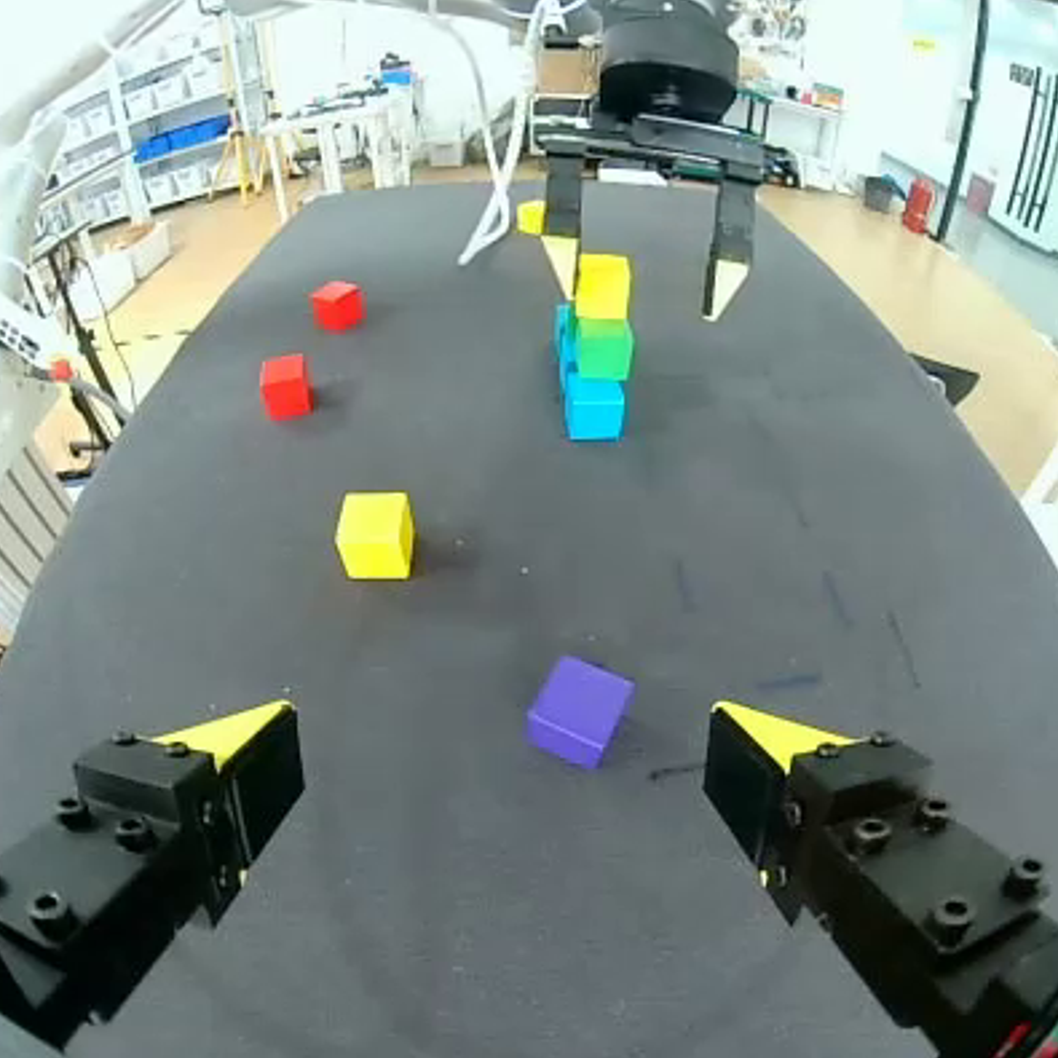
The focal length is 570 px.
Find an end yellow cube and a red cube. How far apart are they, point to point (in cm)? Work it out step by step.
End yellow cube: at (379, 534), depth ≈ 24.9 cm
Red cube: at (336, 304), depth ≈ 41.6 cm
Difference in the image plane ≈ 19.9 cm
Depth difference = 41.6 - 24.9 = 16.7 cm
Distance = sqrt(difference in the image plane^2 + depth difference^2) = sqrt(19.9^2 + 16.7^2) = 26.0 cm
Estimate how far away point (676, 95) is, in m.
0.22
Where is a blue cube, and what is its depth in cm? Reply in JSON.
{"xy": [593, 400], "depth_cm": 31.9}
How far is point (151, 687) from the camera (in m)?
0.22
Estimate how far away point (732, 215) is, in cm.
26.9
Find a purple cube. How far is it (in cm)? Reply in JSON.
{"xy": [579, 705], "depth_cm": 19.3}
